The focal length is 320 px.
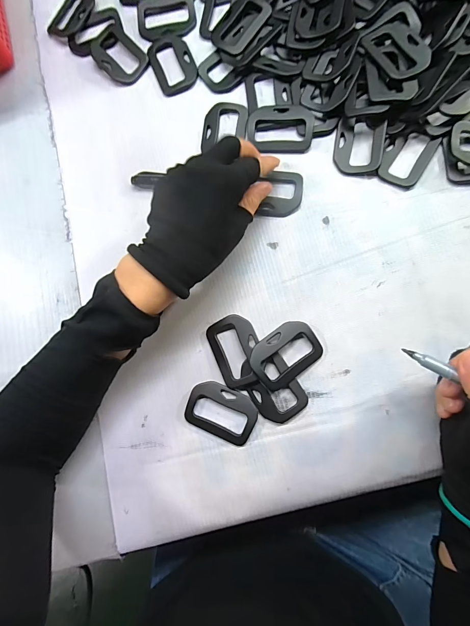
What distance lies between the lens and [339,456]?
26.9 centimetres

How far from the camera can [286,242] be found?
11.64 inches

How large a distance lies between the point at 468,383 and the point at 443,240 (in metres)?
0.14

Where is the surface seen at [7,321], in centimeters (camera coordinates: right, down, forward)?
(-22.4, 0.9, 31.8)

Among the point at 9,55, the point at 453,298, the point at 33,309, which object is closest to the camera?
the point at 453,298

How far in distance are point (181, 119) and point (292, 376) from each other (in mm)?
273

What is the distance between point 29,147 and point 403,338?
1.346 ft

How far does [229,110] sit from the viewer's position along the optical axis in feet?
1.04

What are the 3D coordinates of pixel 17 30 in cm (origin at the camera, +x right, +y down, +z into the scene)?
(-24.4, -31.8, 36.2)

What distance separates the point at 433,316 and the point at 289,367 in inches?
5.06

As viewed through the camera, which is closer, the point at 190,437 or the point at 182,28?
the point at 190,437

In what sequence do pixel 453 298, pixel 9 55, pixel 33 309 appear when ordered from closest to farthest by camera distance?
1. pixel 453 298
2. pixel 33 309
3. pixel 9 55

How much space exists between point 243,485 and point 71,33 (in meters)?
0.50

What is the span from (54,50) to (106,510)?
47.5 centimetres

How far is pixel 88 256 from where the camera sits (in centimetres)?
31.5

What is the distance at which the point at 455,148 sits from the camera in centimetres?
27.5

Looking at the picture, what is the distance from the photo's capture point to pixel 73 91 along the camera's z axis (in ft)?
1.12

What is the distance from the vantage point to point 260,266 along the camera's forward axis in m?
0.30

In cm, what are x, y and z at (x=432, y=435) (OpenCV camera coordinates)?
(15.9, 9.9, 26.0)

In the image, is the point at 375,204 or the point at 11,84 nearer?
the point at 375,204

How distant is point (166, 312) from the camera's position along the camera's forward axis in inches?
11.82

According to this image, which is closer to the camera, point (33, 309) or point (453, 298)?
point (453, 298)

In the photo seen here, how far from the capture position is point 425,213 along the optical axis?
28.3 centimetres
